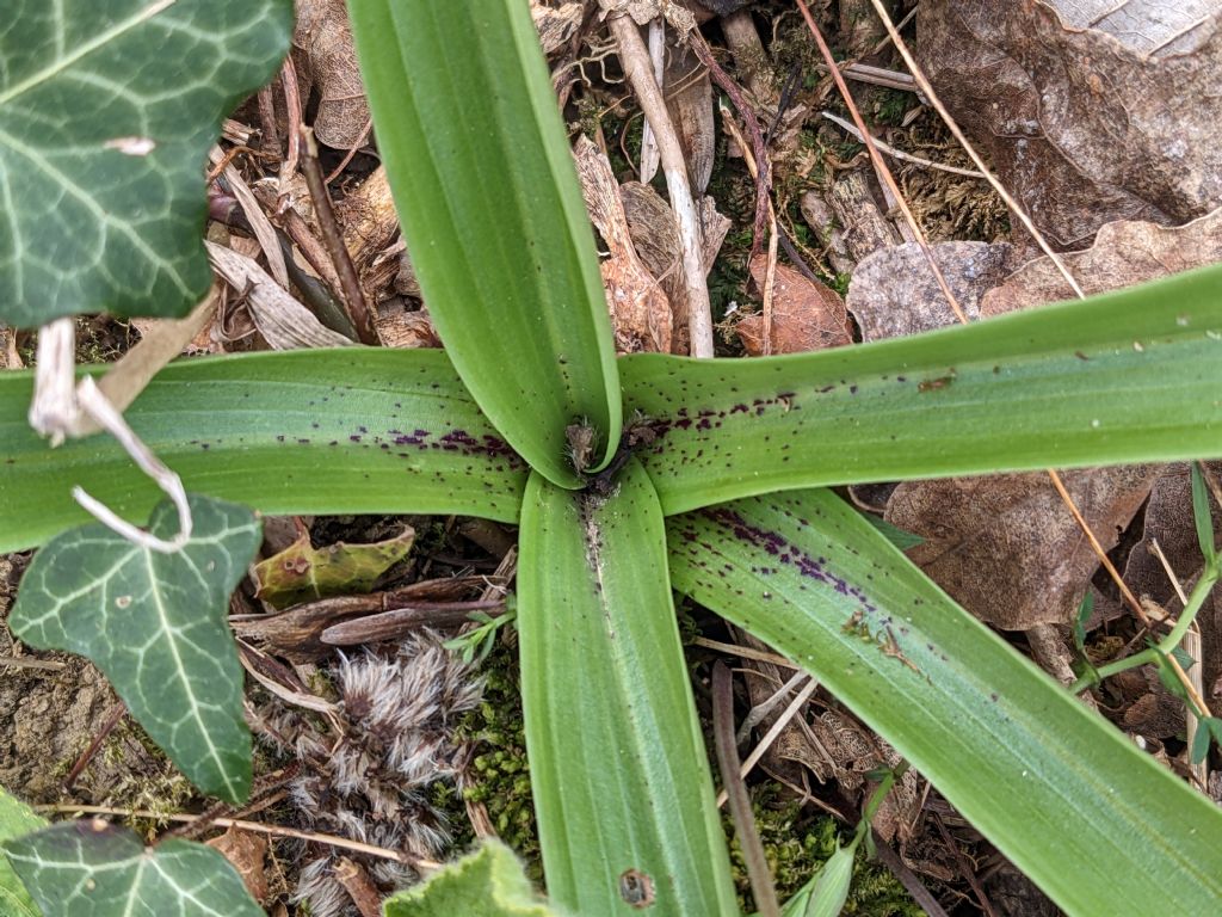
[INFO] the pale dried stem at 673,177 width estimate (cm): 0.4
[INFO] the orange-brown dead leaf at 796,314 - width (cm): 1.9
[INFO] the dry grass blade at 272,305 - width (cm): 0.7
